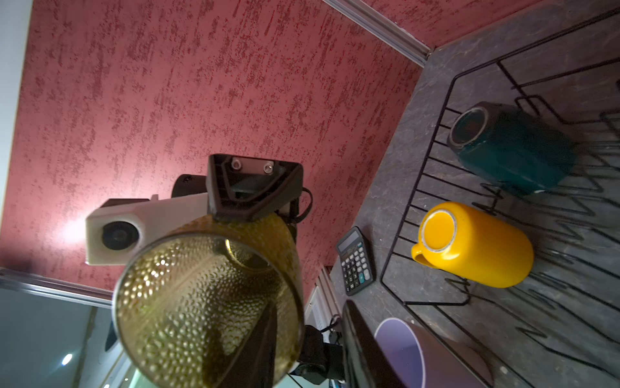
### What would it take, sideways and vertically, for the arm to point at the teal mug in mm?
right 227, up 19

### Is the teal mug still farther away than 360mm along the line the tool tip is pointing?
no

